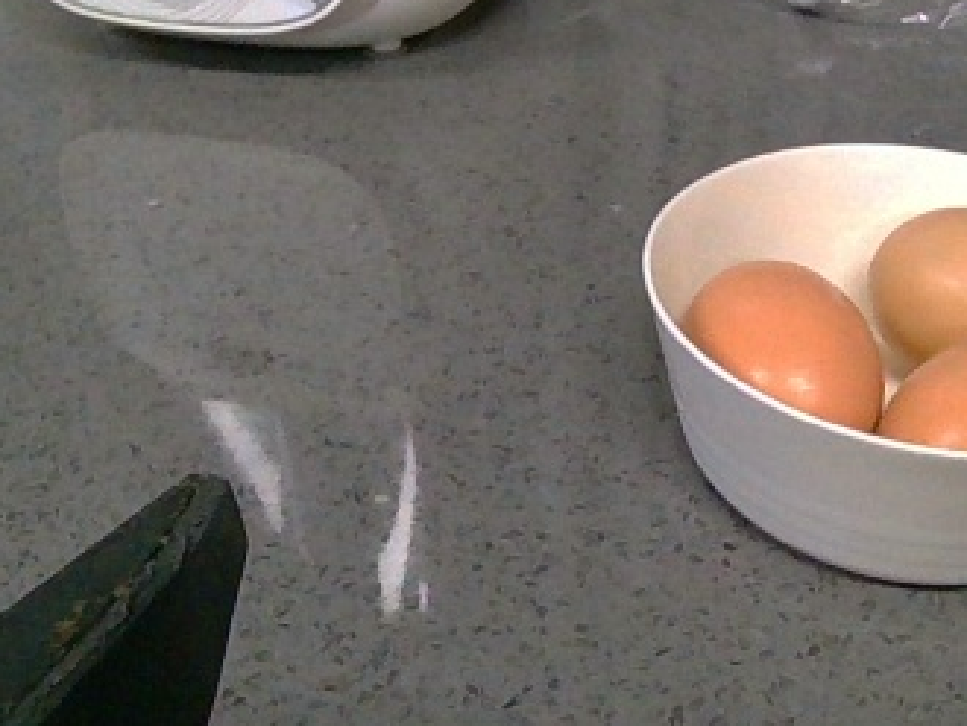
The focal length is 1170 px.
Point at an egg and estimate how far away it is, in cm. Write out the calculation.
Pixel: (769, 323)
Edges: (700, 288), (884, 380)
Size in pixels = √((884 − 700)² + (380 − 288)²) = 206 px
Physical size ≈ 4.3 cm
Distance = focal length × physical size / size in pixels = 1170 × 4.3 / 206 = 24.4 cm
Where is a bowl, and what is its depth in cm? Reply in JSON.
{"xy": [880, 507], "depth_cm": 20.8}
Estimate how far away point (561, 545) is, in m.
0.238
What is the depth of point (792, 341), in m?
0.232
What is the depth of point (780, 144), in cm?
40.4
